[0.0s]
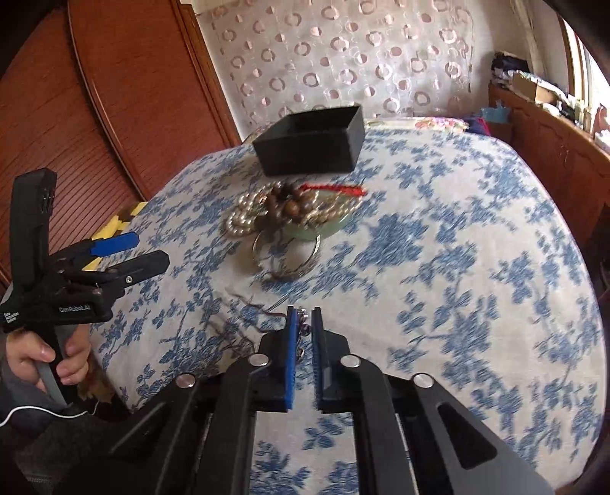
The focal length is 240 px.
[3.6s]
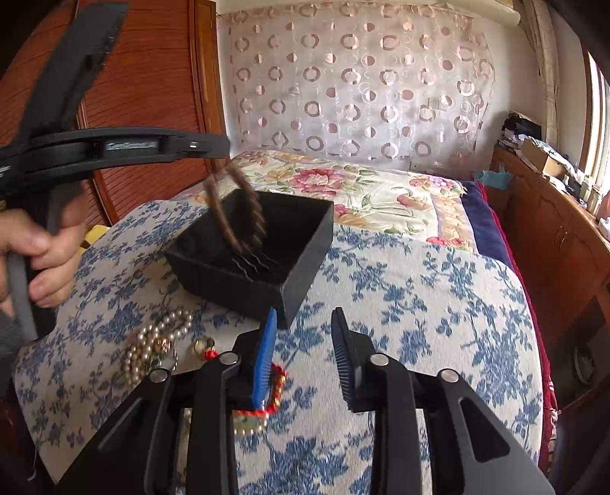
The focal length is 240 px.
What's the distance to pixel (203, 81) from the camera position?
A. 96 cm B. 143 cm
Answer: A
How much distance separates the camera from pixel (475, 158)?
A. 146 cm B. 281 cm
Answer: A
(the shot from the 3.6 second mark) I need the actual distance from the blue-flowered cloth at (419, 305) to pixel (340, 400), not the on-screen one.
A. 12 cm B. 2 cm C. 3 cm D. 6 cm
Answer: A
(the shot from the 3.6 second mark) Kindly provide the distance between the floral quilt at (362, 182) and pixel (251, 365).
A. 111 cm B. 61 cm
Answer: A
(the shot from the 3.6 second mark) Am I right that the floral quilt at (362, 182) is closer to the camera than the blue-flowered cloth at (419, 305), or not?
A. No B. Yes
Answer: A
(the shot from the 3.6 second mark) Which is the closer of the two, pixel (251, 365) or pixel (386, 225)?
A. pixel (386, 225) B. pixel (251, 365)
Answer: B
